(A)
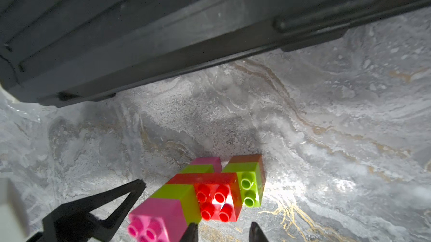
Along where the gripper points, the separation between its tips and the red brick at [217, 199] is 3.0 cm.
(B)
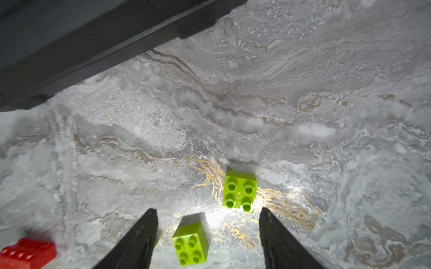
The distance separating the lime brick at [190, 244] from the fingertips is 9.7 cm.
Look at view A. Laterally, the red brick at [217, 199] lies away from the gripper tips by 0.7 cm left.
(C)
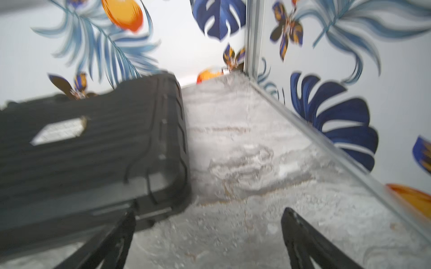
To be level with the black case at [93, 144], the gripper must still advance 9.9 cm.
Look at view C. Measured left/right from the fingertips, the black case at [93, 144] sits 14.6 cm left.
